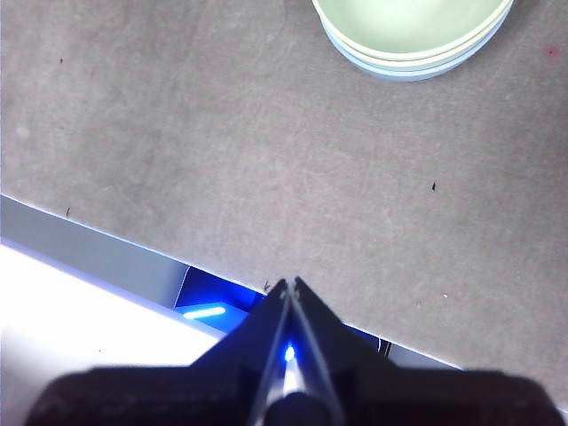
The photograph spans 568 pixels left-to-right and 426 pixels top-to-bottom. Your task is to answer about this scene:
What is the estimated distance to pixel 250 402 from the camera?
0.068 meters

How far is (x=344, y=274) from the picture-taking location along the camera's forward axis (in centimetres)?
33.5

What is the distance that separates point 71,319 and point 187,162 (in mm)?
198

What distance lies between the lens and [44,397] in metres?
0.053

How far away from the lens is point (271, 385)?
0.090 metres

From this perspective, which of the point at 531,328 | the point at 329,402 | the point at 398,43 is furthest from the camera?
the point at 398,43

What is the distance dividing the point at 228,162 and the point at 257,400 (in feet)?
1.005

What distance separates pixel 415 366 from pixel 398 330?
0.031 m

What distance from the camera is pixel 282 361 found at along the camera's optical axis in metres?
0.108

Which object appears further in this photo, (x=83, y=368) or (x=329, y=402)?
(x=83, y=368)

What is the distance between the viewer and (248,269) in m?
0.356

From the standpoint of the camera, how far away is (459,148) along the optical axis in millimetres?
319

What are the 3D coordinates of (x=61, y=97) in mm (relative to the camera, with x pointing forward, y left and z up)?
(414, 236, 118)

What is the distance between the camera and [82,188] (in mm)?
402

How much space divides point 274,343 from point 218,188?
28.7cm

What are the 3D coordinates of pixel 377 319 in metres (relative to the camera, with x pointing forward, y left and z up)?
(0.327, -0.071, -0.088)

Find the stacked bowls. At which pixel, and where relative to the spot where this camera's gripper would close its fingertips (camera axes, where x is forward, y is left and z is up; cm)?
[410,34], offset (19.8, -9.9, 17.3)

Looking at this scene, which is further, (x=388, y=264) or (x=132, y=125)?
(x=132, y=125)
